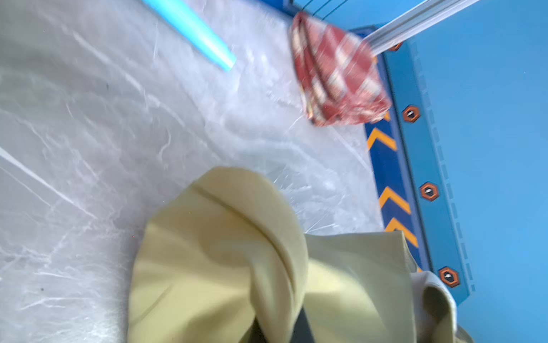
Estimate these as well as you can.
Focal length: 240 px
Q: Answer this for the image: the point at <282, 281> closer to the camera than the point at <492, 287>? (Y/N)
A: Y
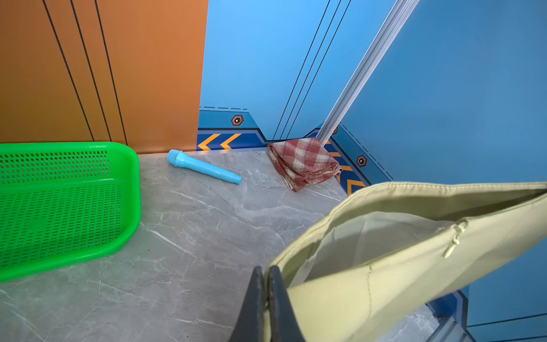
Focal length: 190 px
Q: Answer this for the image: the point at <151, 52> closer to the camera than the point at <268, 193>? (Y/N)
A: Y
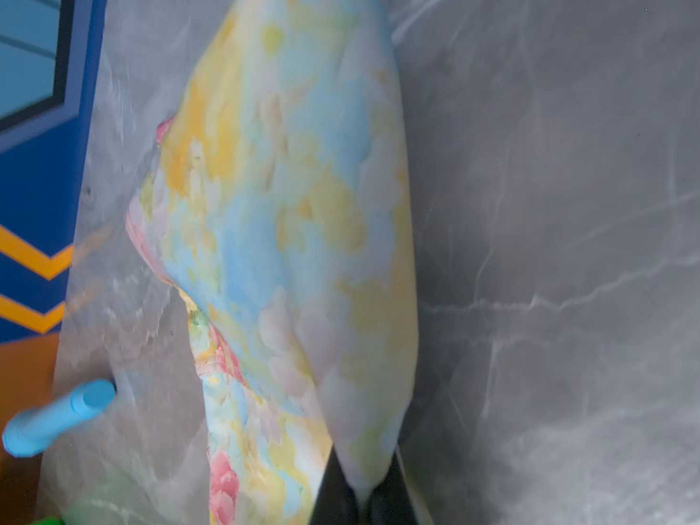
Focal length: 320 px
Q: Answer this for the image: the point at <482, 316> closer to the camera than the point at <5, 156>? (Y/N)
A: Y
